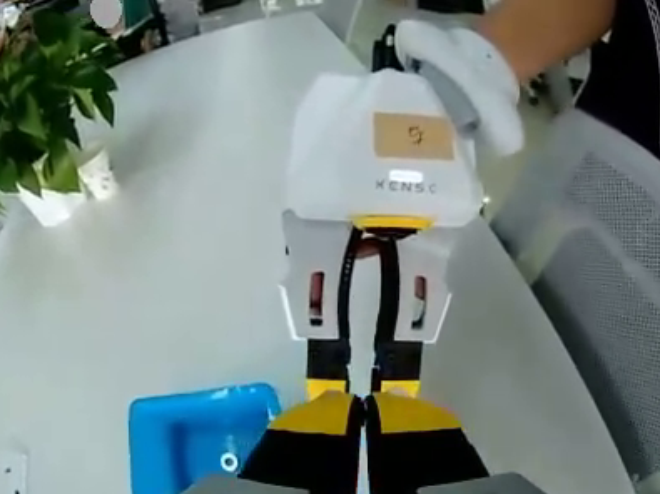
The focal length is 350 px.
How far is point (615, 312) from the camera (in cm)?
25.7
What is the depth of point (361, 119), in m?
0.109
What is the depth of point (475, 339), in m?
0.288
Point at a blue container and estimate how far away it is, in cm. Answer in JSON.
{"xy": [184, 438], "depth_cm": 23.0}
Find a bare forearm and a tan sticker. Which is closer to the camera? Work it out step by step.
Bare forearm: at (557, 12), depth ≈ 19.7 cm
Tan sticker: at (400, 134), depth ≈ 10.6 cm
Compare the depths: 10.6 < 19.7
Closer: tan sticker
